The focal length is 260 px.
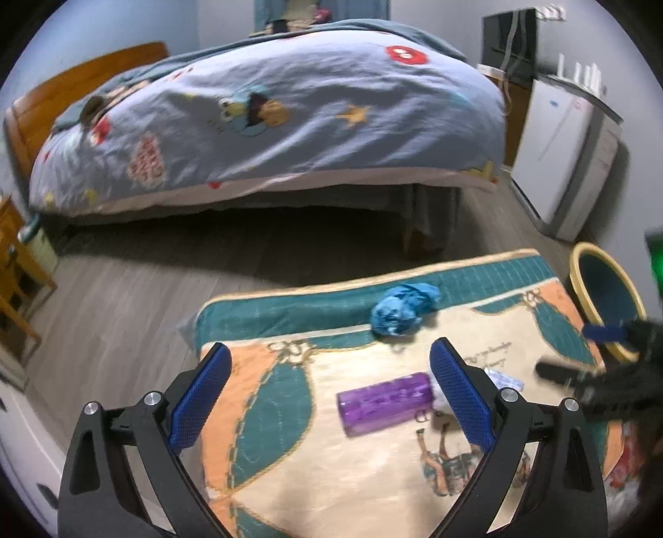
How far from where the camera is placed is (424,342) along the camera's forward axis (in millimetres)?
256

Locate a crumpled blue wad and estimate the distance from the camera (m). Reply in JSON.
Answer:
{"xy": [402, 311], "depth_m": 0.245}

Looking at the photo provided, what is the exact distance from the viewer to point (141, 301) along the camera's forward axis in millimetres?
574

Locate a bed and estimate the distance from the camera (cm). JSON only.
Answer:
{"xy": [269, 111], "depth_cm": 40.4}

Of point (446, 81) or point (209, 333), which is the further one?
point (446, 81)

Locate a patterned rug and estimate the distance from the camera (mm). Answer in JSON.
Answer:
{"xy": [373, 475], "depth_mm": 169}

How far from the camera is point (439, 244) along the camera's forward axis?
0.602m

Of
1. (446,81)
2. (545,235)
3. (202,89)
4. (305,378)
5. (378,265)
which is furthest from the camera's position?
(545,235)

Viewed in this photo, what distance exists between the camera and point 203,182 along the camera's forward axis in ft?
1.636

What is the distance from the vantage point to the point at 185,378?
78 millimetres

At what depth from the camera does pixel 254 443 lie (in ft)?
0.616

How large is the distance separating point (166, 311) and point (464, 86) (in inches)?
32.02

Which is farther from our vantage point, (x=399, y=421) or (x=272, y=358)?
(x=272, y=358)

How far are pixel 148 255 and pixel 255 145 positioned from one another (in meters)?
0.565

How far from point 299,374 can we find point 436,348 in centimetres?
16.6

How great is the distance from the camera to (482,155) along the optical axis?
33.5cm

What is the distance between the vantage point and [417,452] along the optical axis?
181mm

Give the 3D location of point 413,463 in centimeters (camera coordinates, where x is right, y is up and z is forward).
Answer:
(7.3, -17.1, 17.4)

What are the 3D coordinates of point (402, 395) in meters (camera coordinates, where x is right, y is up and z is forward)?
(0.060, -0.104, 0.194)

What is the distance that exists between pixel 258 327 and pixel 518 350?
1.002ft

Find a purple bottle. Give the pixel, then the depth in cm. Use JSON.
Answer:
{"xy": [383, 404], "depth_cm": 19.1}
